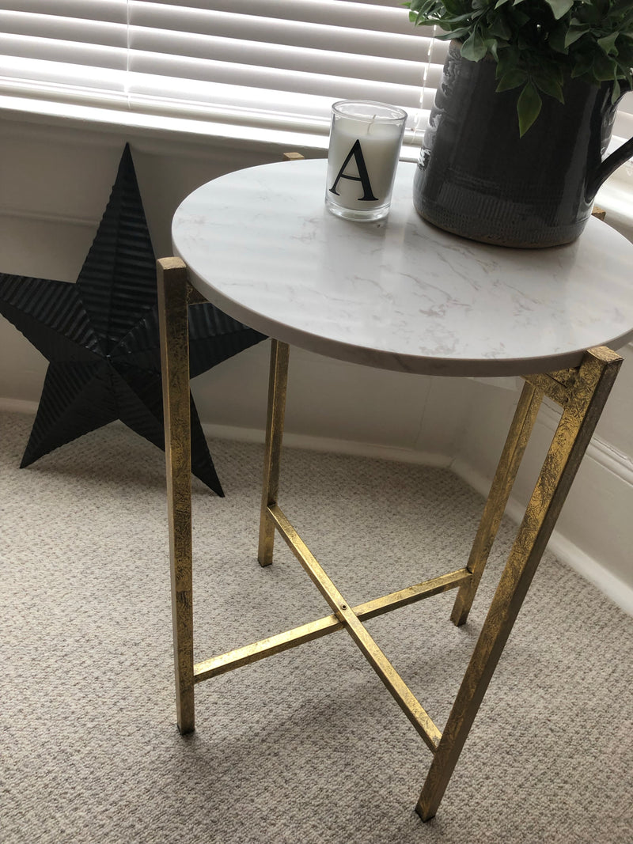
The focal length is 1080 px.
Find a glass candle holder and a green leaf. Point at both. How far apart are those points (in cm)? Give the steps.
Glass candle holder: pixel (363, 158), depth ≈ 83.3 cm
Green leaf: pixel (528, 107), depth ≈ 76.3 cm
Offset across the image ≈ 11.6 cm
Depth offset = 83.3 - 76.3 = 7.0 cm
Distance = √(offset across the image² + depth offset²) = √(11.6² + 7.0²) = 13.5 cm
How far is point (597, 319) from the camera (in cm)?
77.8
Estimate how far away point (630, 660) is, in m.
1.17
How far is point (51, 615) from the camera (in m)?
1.13
